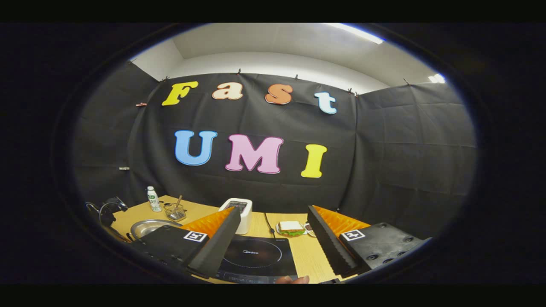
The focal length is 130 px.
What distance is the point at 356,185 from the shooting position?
0.790 meters

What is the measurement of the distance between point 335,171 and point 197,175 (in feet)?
3.189

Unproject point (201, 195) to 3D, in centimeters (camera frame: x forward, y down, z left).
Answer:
(79.7, 25.9, 51.8)

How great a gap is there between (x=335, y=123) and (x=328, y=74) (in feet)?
1.939

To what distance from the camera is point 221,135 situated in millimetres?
769

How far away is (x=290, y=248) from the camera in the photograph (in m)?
0.393

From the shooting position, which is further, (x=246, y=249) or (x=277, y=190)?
(x=277, y=190)

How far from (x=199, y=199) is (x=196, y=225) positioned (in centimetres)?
88.7

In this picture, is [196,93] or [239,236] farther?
[196,93]

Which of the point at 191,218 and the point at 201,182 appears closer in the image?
the point at 191,218

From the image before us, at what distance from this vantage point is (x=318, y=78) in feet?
2.566

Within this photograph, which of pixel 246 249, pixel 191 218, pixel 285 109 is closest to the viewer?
pixel 246 249

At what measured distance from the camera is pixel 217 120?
758mm

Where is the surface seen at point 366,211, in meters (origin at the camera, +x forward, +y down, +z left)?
(0.670, 0.389, -0.672)

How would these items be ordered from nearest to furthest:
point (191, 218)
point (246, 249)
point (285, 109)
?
point (246, 249) < point (191, 218) < point (285, 109)

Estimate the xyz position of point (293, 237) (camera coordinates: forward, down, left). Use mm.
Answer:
(483, 378, -92)

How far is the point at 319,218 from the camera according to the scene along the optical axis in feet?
0.347

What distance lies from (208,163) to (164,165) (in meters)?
0.432

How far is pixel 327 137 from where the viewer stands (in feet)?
2.677

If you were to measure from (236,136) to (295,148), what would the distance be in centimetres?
37.7

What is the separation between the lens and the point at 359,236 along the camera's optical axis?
0.057 metres

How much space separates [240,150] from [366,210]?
100.4cm

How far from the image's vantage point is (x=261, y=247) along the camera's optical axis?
385 mm
